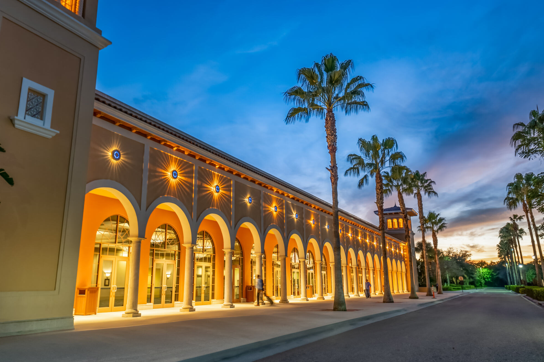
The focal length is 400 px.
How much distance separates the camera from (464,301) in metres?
34.6

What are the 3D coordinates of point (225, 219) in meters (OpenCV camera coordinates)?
(-2.55, 2.07, 21.82)

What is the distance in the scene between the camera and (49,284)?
10967mm

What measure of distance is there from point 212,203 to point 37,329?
36.7 feet

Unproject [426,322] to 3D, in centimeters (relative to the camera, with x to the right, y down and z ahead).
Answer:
(599, 547, 1601)

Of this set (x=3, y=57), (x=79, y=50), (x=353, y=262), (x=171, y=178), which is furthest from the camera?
(x=353, y=262)

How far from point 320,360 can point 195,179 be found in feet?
43.4

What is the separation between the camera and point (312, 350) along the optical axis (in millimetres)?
9269

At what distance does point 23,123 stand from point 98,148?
407cm

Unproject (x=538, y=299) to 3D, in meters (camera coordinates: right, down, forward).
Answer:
(21.45, 9.54, 33.36)

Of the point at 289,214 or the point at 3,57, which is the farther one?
the point at 289,214

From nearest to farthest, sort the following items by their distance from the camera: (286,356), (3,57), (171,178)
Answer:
(286,356), (3,57), (171,178)

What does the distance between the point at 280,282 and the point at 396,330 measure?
1529 cm

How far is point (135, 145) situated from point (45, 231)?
6.17 metres

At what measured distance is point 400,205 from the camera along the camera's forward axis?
3621 cm

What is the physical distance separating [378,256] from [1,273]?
48.3 meters

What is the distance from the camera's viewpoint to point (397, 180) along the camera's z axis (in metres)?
36.9

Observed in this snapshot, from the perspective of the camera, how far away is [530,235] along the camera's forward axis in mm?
45469

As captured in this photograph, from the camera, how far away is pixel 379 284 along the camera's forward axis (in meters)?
53.0

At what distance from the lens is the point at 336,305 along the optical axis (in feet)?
65.6

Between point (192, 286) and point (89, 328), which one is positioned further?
point (192, 286)

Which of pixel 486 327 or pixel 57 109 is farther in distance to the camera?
pixel 486 327

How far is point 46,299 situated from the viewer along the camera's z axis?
35.5ft
